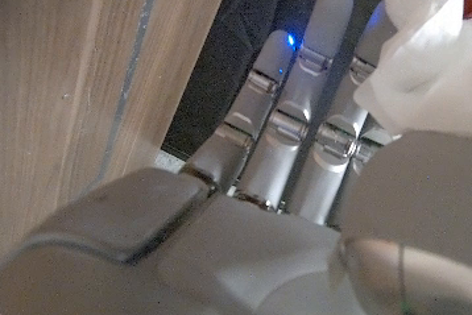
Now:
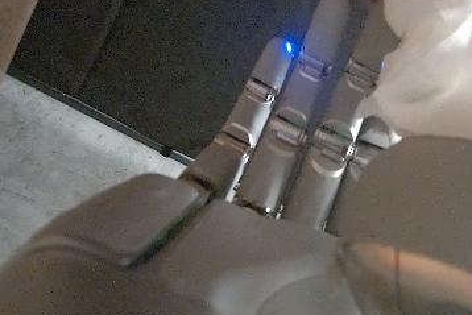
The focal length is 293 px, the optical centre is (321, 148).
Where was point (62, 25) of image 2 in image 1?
[198, 105]
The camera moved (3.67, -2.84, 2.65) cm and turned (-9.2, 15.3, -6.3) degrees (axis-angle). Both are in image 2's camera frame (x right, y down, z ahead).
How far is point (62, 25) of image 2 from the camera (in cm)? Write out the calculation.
In image 1: (198, 105)
Lens distortion: small, but non-square pixels can throw off triangulation
Depth by eye ~ 54.0 cm
